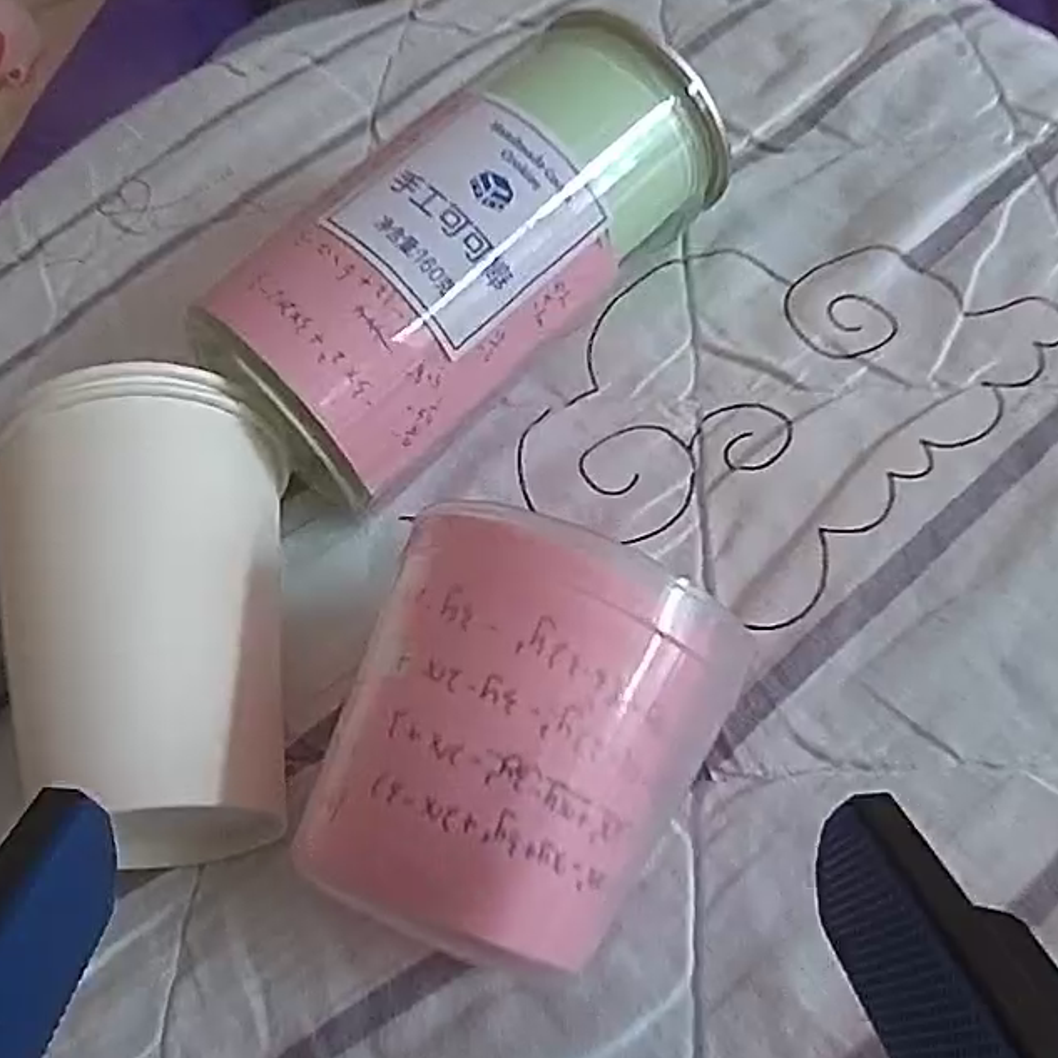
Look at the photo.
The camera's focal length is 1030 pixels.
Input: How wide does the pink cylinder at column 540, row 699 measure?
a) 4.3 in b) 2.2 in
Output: b) 2.2 in
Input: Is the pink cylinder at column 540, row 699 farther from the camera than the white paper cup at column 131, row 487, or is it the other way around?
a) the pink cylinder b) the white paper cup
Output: b) the white paper cup
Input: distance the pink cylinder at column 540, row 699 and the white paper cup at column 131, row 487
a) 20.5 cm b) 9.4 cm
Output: b) 9.4 cm
